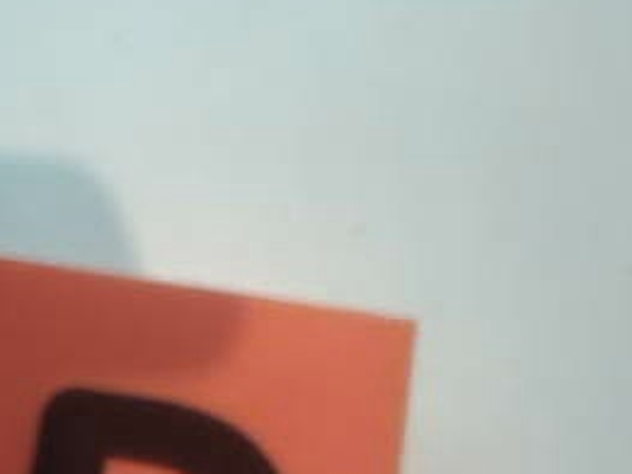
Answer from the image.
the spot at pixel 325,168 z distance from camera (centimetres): 16
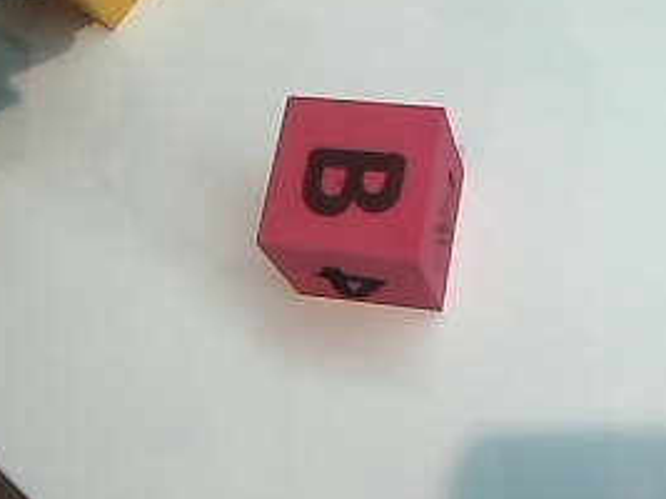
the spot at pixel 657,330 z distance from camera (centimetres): 36
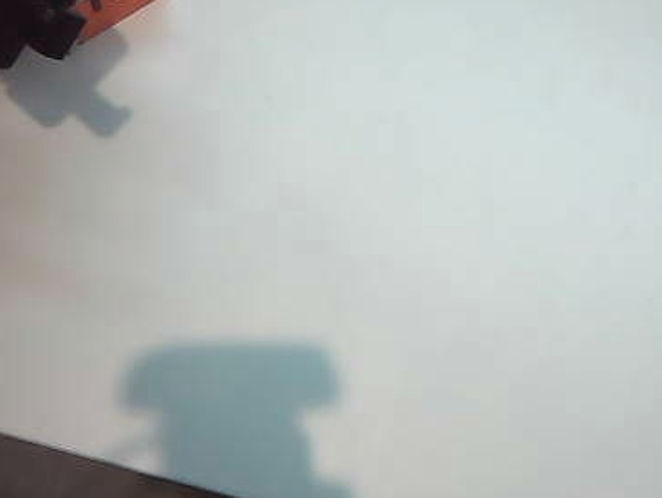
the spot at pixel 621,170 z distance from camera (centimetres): 44
